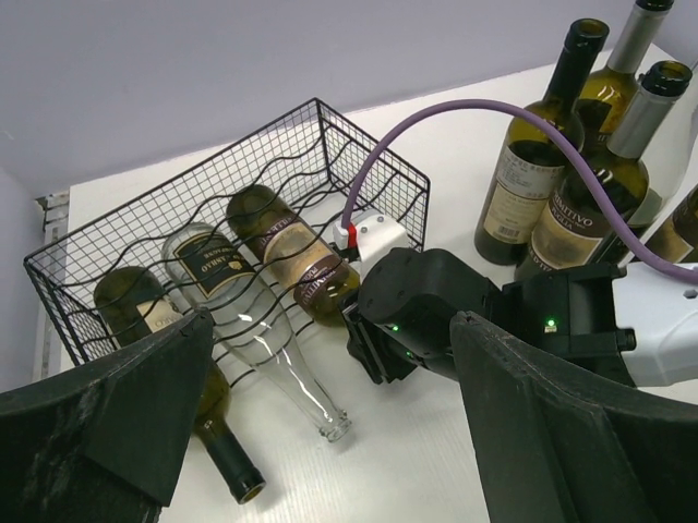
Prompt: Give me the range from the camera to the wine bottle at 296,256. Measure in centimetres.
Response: 48.0 centimetres

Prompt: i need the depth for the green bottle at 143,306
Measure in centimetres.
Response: 45.6 centimetres

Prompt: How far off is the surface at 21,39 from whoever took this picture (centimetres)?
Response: 52.1 centimetres

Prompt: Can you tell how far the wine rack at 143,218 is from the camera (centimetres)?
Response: 63.4 centimetres

